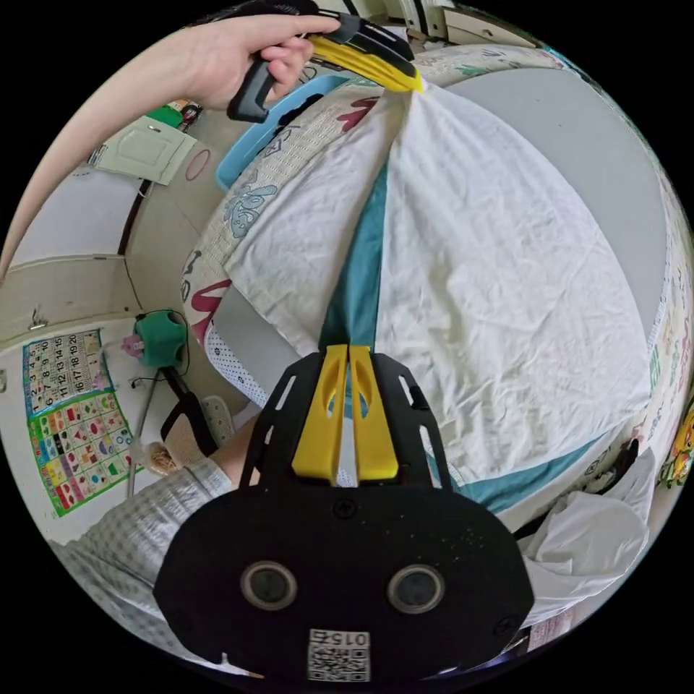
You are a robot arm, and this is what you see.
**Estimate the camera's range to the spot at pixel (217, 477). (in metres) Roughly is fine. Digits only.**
0.24

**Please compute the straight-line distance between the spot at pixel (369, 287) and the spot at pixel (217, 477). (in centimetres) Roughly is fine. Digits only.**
34

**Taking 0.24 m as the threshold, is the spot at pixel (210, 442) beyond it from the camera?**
yes

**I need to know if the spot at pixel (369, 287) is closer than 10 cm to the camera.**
no

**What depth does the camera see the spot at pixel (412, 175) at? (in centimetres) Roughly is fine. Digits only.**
14

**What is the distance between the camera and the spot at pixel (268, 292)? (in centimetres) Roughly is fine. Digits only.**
20

